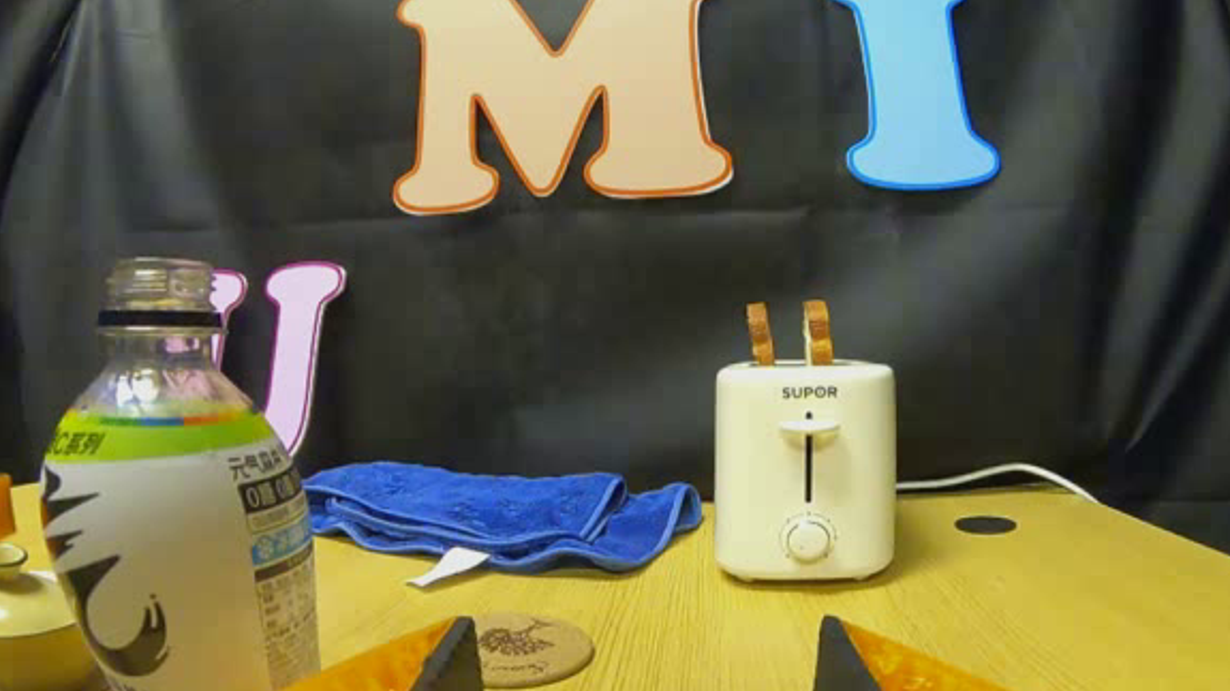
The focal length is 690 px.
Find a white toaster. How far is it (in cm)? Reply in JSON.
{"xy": [801, 418], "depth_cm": 44.5}
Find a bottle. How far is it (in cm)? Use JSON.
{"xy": [174, 486], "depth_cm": 10.4}
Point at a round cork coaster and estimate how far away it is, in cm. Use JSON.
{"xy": [535, 653], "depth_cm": 35.0}
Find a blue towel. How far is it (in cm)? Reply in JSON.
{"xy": [411, 508], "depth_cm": 57.2}
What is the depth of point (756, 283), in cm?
71.6
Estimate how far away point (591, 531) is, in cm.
57.5
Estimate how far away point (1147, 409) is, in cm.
63.6
